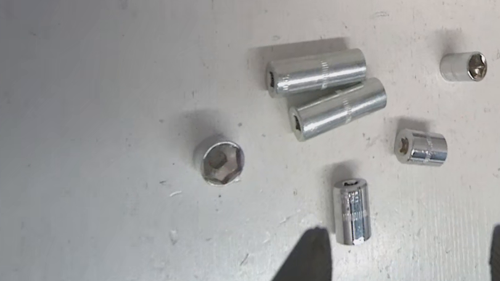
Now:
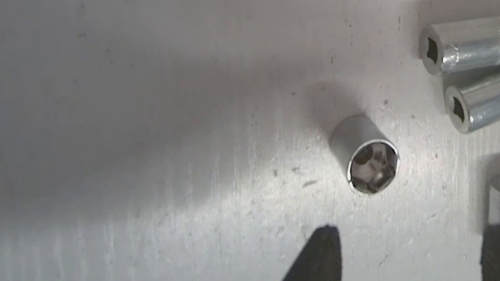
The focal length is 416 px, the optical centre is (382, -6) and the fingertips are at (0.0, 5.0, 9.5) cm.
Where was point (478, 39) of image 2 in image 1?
[305, 69]
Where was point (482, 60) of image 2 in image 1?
[310, 85]
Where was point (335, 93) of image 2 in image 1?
[196, 120]
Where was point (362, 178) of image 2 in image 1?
[217, 178]
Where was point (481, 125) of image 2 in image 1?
[315, 133]
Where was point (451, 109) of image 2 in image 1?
[294, 126]
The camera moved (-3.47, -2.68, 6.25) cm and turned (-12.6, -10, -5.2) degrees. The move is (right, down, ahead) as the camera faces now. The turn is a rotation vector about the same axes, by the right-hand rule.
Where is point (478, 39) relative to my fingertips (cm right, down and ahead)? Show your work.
Match in image 1: (305, 69)
Lens distortion: small
With the camera's turn undone = (305, 69) rotated by (12.6, 10, 5.2) degrees = (377, -28)
Shift in x = 377 - 478 = -101 px
Pixels from centre = 377 - 382 = -5 px
Depth = (focal length · move right - pixels from centre · move ahead) / shift = (416 · (-3.47) - (-5) · 6.25) / (-101) = (-1443.52 - (-31.25)) / (-101) = -1412.27 / (-101) = 14.0 cm
Right of the camera = (x - centre x) · depth / focal length = (478 - 382) · 14.0 / 416 = 3.2 cm
Down from the camera = (y - centre y) · depth / focal length = (39 - (-6)) · 14.0 / 416 = 1.5 cm
From the fingertips = (right, down, depth) - fingertips = (3.2, 1.5, 14.0) - (0.0, 5.0, 9.5) = (3.2, -3.5, 4.5) cm
Between the fingers? no
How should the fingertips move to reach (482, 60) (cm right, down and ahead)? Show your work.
Match in image 1: (310, 85)
Lens distortion: small
With the camera's turn undone = (310, 85) rotated by (12.6, 10, 5.2) degrees = (381, -12)
Shift in x = 381 - 482 = -101 px
Pixels from centre = 381 - 382 = -1 px
Depth = (focal length · move right - pixels from centre · move ahead) / shift = (416 · (-3.47) - (-1) · 6.25) / (-101) = (-1443.52 - (-6.25)) / (-101) = -1437.27 / (-101) = 14.2 cm
Right of the camera ≈ 3.4 cm
Down from the camera ≈ 2.1 cm
From the fingertips = (right, down, depth) - fingertips = (3.4, 2.1, 14.2) - (0.0, 5.0, 9.5) = (3.4, -2.9, 4.7) cm
Between the fingers? no
